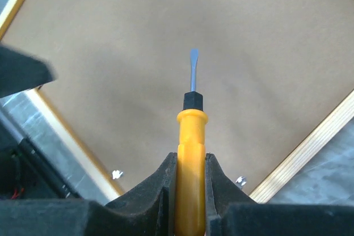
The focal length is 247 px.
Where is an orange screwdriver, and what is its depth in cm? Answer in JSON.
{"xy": [191, 146], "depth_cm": 13.2}
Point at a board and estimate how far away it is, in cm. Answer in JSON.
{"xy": [275, 67], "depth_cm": 23.7}
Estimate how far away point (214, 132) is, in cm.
25.5
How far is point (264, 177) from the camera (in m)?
0.238
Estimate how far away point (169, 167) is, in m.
0.115
